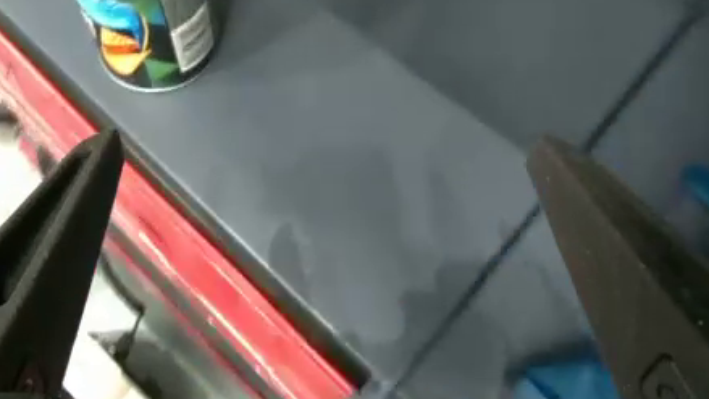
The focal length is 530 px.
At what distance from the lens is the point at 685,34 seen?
1.096 feet

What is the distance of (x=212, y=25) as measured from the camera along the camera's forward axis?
0.965 feet

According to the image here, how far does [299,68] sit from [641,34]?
207mm

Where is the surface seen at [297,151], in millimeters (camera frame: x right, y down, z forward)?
(-30, -25, 270)

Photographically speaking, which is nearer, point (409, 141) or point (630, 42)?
point (409, 141)

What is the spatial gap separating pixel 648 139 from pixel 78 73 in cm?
31.2

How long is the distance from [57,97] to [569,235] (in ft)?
0.861

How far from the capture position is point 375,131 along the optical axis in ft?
0.919

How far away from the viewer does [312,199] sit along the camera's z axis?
261 millimetres

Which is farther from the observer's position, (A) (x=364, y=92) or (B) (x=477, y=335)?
(A) (x=364, y=92)

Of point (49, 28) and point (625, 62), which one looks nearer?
point (49, 28)

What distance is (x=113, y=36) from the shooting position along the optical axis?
0.754ft

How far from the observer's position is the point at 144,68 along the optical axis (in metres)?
0.253

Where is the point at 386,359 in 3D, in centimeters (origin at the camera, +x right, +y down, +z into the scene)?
(1.3, 6.9, 23.6)

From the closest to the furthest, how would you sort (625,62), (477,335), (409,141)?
(477,335) → (409,141) → (625,62)

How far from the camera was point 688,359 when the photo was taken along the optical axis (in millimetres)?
80

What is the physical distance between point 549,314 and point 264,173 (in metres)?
0.148

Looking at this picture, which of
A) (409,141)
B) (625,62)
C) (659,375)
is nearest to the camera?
(659,375)

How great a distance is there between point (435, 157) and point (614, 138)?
10.0 centimetres

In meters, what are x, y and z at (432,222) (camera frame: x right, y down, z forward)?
(0.037, 0.011, 0.264)

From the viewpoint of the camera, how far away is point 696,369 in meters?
0.079

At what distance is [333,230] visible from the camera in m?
0.256

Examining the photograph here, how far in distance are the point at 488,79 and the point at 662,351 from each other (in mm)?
237
